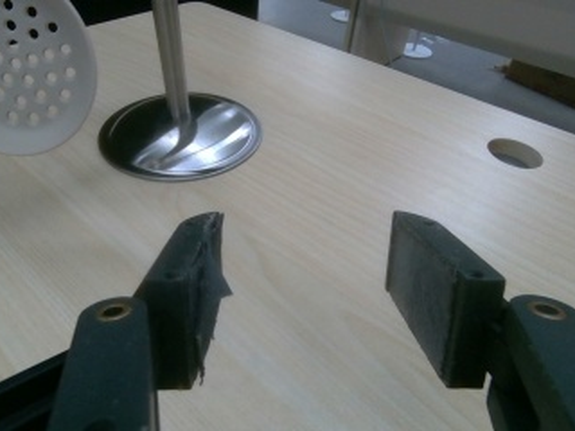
Verify: pixel (450,363) has smaller depth from the camera than pixel (534,115). Answer yes or no.
Yes
Pixel (536,266) nearer to the lens than pixel (405,221)? Answer yes or no.
No
what is distance of pixel (169,374) to the camera
(in centimeters)
Pixel (169,374) lies at roughly 7.3 cm from the camera.
How far from the camera would you say pixel (106,291) is (centimeters)?
Seen from the camera, pixel (106,291) lies at a depth of 23.1 cm.
